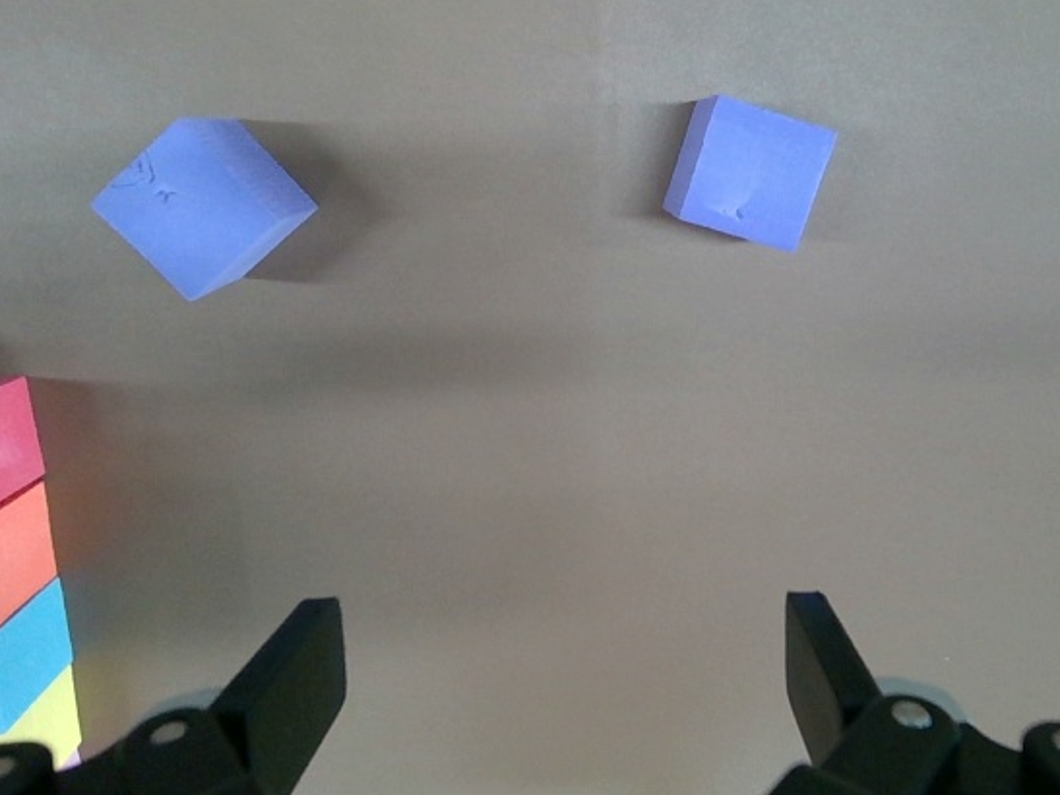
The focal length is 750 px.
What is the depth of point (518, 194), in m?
0.403
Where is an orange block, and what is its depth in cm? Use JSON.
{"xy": [22, 553], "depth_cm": 41.5}
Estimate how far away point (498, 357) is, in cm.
42.6
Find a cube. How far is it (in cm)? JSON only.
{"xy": [204, 204], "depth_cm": 33.7}
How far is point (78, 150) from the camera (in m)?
0.383
